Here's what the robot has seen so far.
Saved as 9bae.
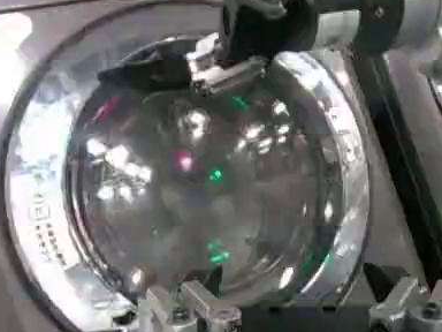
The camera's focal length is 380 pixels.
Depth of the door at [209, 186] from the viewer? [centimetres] That's 60.1 cm.
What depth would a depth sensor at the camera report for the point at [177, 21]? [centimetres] It's about 61.4 cm away.
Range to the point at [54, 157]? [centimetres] Estimated at 53.9 cm.
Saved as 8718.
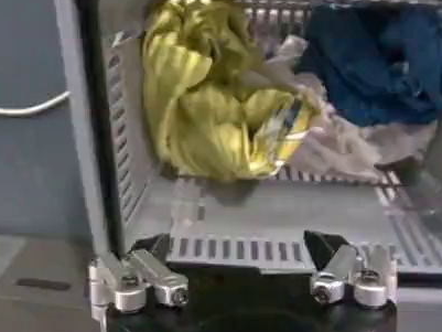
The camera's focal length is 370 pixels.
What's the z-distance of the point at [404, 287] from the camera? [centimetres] I'd estimate 40.2 cm.
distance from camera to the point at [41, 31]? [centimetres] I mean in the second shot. About 50.3 cm.
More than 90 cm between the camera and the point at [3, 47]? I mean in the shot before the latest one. No.
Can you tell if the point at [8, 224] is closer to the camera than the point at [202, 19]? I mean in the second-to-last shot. Yes.
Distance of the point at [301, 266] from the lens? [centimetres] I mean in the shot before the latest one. Maybe 60.6 cm.
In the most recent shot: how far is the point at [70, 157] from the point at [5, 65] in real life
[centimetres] Looks like 16.0 cm.
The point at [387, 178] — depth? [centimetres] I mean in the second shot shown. The camera is 54.2 cm from the point at [387, 178].
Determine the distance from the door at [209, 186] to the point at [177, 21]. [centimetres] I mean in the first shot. Just about 25.9 cm.
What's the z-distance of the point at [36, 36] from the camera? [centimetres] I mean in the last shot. I'd estimate 50.6 cm.
